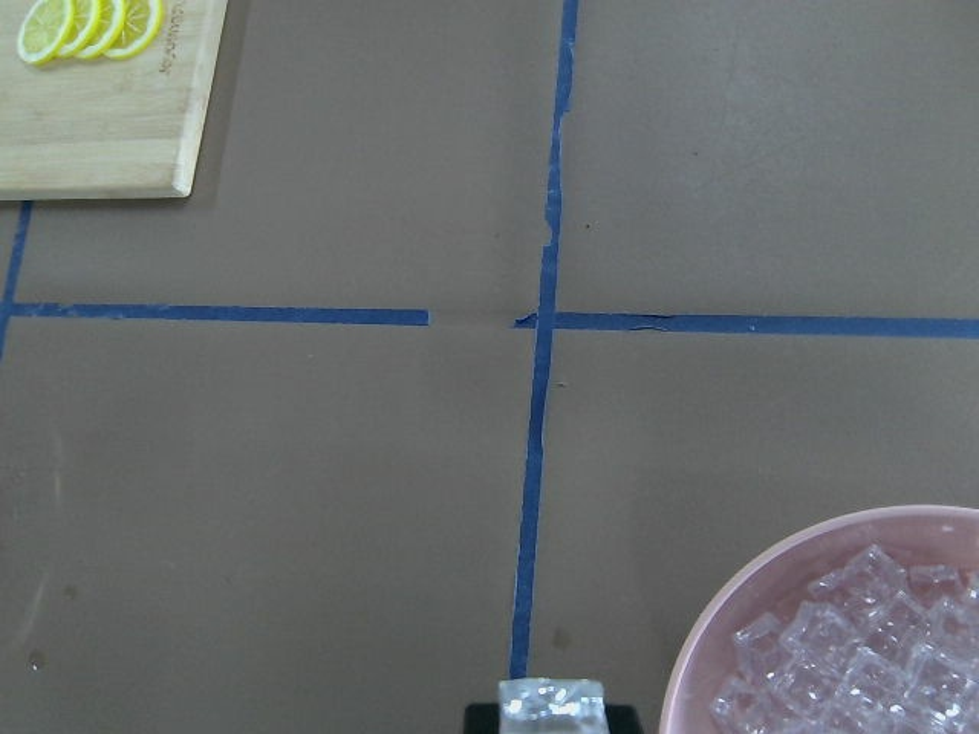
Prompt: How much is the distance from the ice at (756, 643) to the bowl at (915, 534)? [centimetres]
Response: 8.5

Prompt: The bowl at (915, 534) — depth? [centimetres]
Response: 28.5

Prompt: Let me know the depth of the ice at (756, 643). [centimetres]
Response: 32.2

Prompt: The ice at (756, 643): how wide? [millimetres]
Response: 19

